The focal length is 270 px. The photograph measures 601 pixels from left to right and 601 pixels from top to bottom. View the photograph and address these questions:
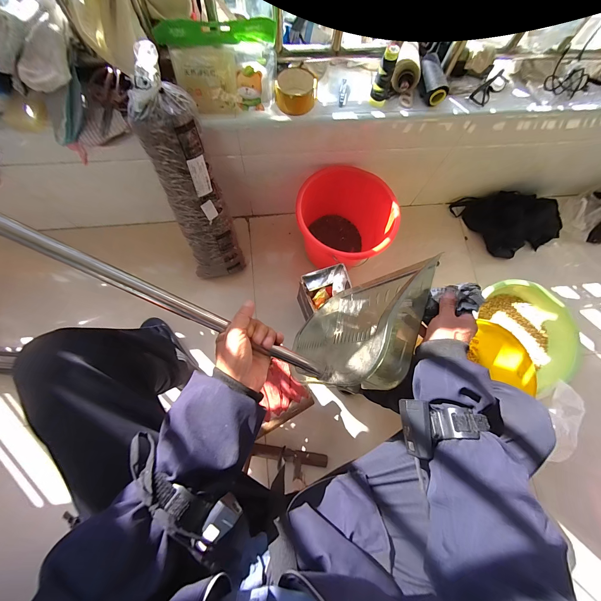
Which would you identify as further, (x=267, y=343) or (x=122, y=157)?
(x=122, y=157)

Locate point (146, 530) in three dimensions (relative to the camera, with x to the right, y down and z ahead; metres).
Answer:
(-0.156, 0.232, 0.272)

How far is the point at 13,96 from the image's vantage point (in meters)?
0.56

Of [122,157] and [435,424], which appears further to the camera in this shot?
[122,157]

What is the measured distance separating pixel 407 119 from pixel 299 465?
0.94 meters

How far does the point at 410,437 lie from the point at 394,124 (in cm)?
69.2

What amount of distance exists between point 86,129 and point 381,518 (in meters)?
0.89

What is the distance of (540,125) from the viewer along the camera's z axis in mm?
1160

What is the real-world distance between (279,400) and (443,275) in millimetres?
769

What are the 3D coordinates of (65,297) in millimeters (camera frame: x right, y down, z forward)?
(-824, -9, 947)

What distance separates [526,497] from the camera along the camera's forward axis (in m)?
0.29

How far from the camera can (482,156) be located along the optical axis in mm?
850

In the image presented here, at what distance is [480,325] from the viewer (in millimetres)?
712

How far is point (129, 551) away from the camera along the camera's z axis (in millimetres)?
260

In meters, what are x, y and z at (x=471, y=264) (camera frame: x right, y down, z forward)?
(0.614, -0.130, 0.971)

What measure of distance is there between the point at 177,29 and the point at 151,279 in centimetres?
99.1

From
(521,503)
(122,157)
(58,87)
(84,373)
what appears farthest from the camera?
(122,157)

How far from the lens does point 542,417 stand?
392mm

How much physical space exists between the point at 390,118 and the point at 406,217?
1.351 ft

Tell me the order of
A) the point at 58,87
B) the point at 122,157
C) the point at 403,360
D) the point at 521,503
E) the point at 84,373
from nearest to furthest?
the point at 521,503 < the point at 84,373 < the point at 403,360 < the point at 58,87 < the point at 122,157

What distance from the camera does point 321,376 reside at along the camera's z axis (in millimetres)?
432

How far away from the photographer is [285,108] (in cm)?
62.1

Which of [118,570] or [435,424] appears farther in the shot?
[435,424]
